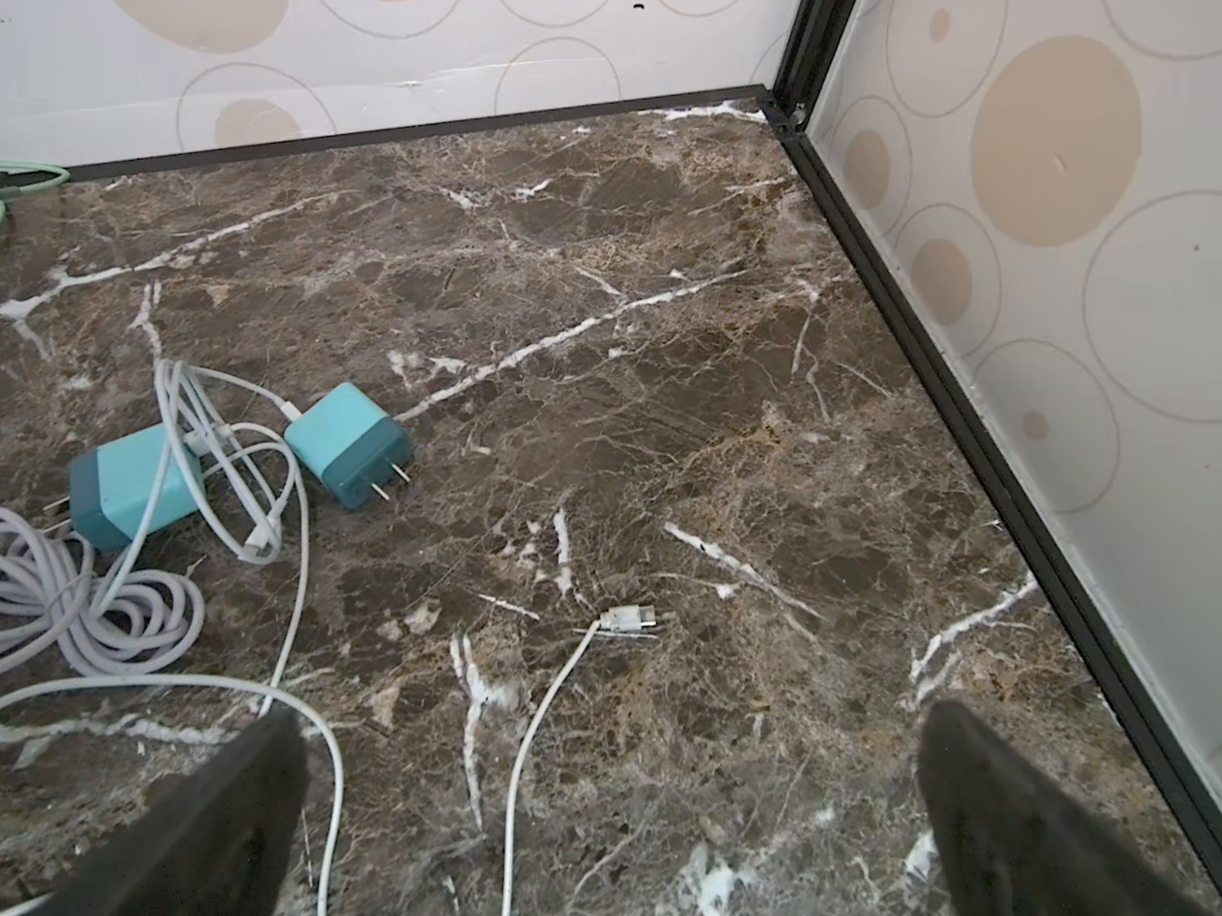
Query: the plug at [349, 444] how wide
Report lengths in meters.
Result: about 0.051 meters
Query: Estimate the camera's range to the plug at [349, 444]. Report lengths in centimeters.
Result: about 30.1 centimeters
